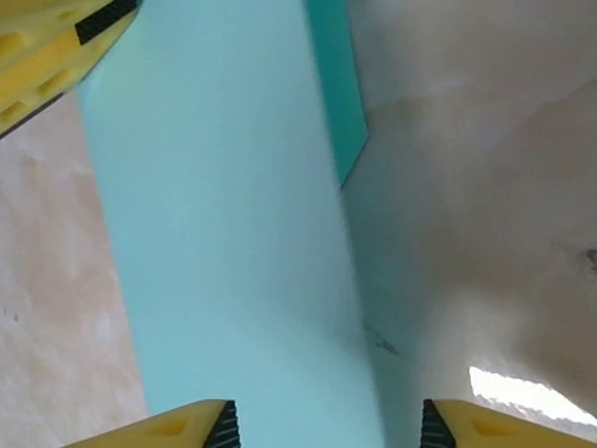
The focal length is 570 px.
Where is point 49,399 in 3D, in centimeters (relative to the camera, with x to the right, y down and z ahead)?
(-10.3, 7.3, 24.0)

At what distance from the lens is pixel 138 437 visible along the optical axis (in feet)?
0.254

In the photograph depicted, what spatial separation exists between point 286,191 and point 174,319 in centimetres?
5.9

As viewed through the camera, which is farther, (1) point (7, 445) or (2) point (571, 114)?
(1) point (7, 445)

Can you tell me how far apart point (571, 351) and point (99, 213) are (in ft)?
0.475

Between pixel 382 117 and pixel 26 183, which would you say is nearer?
pixel 382 117

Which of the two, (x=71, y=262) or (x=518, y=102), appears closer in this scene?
(x=518, y=102)

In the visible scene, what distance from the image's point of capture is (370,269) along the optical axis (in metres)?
0.121

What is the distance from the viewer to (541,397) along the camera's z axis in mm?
102

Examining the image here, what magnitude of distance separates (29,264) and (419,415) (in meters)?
0.170

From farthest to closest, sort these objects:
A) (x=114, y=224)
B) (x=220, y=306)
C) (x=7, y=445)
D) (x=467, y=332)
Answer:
(x=7, y=445) > (x=114, y=224) > (x=220, y=306) > (x=467, y=332)

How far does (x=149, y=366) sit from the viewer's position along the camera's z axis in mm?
173

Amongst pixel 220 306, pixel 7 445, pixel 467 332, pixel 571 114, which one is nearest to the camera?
pixel 571 114

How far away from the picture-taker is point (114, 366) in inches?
7.86

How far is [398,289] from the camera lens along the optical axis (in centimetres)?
11.7

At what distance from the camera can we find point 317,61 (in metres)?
0.111

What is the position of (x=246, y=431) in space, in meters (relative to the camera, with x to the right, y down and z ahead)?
(-0.014, 0.056, 0.153)

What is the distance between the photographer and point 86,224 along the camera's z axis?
0.192m

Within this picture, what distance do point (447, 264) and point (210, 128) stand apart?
0.204ft

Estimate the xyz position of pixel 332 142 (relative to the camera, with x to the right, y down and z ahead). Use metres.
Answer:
(0.007, -0.016, 0.113)

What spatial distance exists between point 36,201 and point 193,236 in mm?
97

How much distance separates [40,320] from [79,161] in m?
0.079

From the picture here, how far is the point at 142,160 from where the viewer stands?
150mm
